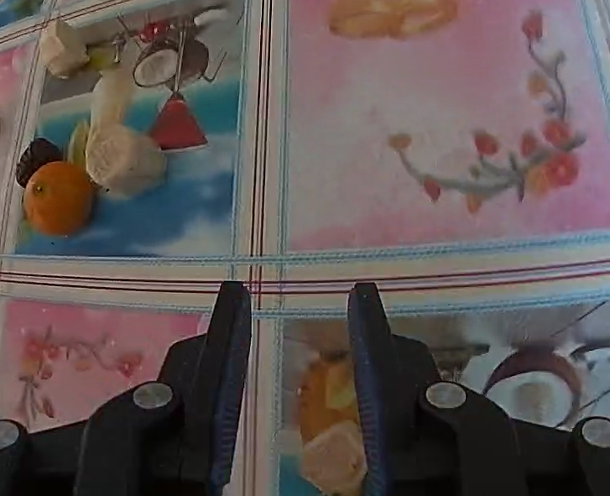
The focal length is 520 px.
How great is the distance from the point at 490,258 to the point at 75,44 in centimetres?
21.5

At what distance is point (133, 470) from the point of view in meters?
0.066

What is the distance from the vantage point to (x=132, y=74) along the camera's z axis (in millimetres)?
229

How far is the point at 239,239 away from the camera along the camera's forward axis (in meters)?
0.196

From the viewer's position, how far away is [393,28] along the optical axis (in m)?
0.192

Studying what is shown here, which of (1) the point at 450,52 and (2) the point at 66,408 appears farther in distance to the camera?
(2) the point at 66,408

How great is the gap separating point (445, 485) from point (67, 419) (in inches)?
7.49

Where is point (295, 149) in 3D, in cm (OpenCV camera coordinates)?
(-0.4, -3.8, 19.6)

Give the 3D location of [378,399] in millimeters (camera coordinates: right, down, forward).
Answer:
(12, 25, 82)

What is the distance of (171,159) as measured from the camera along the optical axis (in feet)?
0.697

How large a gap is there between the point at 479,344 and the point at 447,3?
132 millimetres

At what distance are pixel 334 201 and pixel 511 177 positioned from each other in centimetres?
6.5

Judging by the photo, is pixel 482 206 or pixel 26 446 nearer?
pixel 26 446

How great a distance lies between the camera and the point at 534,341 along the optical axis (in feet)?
0.520

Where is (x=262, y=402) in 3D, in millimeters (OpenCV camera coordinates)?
(-15, 56, 182)

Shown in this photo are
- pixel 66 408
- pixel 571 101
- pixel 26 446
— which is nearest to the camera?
pixel 26 446

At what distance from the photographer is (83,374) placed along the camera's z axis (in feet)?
0.680

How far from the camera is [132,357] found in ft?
0.660

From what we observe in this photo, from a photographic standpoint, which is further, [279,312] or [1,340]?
[1,340]

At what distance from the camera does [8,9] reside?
277mm

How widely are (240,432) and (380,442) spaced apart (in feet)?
0.393

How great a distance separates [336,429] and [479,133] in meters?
0.116

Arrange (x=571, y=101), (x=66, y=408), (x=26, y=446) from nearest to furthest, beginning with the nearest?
(x=26, y=446) → (x=571, y=101) → (x=66, y=408)
